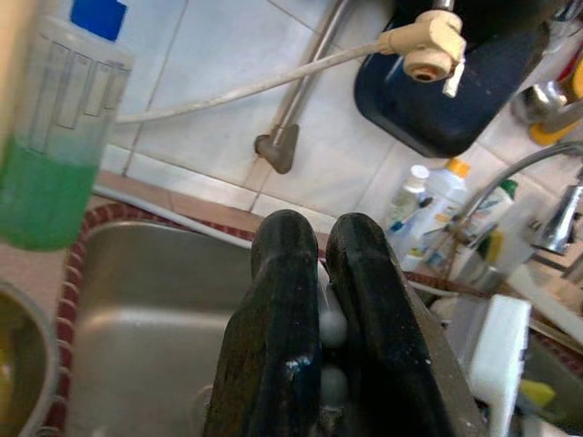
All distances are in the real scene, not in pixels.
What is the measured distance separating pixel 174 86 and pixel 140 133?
71 mm

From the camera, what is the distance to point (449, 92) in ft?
1.172

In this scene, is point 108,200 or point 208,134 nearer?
point 108,200

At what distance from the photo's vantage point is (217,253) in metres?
0.481

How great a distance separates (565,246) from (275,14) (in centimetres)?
54.8

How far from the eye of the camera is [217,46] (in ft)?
1.434

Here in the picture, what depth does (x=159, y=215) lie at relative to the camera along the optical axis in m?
0.433

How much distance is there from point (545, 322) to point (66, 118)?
93.5 centimetres

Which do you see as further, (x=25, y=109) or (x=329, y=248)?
(x=25, y=109)

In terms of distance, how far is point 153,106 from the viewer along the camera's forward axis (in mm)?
440

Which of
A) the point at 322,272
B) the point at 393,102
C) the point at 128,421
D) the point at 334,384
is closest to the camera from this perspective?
the point at 334,384

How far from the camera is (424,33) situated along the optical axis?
31.5 cm

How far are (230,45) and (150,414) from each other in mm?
430

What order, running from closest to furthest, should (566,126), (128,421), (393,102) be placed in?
(128,421) → (393,102) → (566,126)

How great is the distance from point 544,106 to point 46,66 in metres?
0.744

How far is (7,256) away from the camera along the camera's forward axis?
273 millimetres

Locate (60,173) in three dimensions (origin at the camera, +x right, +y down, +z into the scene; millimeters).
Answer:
(-170, -32, 265)

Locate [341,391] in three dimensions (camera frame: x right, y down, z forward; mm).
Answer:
(9, 32, 66)

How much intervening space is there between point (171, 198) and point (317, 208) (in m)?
0.249

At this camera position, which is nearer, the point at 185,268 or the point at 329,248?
the point at 329,248

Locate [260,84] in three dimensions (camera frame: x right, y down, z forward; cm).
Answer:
(-3.8, -15.7, 42.9)

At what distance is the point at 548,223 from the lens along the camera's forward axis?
586mm

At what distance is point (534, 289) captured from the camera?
802 mm
